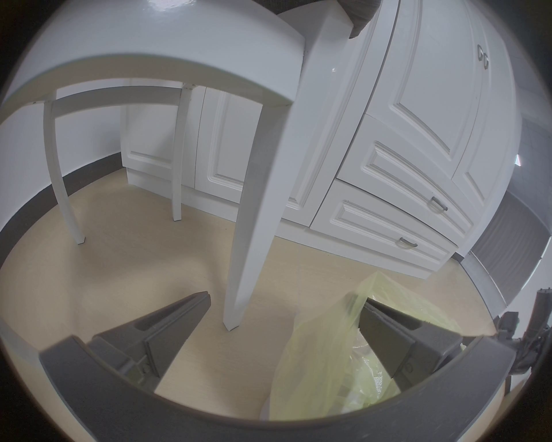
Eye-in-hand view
What's the depth of point (187, 139) in this frame?
Roughly 36.8 centimetres
What's the depth of point (181, 204) in this frame?
Roughly 50.6 centimetres
What's the depth of point (232, 161) in this frame?
Roughly 39.4 centimetres
What's the depth of point (383, 240) in this frame?
Roughly 47.0 centimetres
What's the depth of point (238, 242) in this frame?
Roughly 12.0 centimetres
What's the depth of point (176, 275) in this frame?
Roughly 30.1 centimetres
does point (287, 301) exceed 20 centimetres in distance from the camera
Yes
How far does point (187, 139) sit from point (238, 242)?
Roughly 42.8 centimetres
